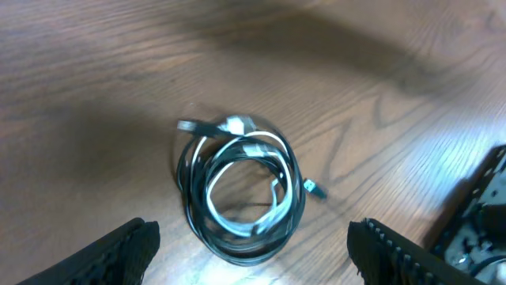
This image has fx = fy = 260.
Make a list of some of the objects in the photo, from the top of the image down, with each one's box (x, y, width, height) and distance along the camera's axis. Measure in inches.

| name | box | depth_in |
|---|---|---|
| black USB cable | [176, 116, 150, 150] | 11.6 |
| white USB cable | [191, 116, 102, 122] | 11.3 |

